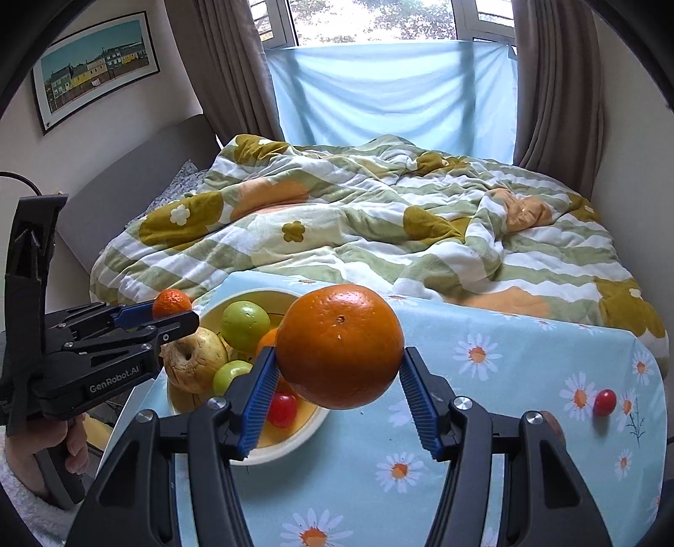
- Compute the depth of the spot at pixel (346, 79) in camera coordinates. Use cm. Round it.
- Approx. 104 centimeters.
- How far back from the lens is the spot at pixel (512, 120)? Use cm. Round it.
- Approx. 89 centimeters.
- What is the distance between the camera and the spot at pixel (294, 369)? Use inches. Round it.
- Approx. 4 inches.
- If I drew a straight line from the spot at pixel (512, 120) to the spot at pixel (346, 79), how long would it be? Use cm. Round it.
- Approx. 90 centimeters.
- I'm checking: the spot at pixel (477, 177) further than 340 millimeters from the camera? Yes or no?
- Yes.
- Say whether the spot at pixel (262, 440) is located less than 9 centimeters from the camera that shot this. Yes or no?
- No.
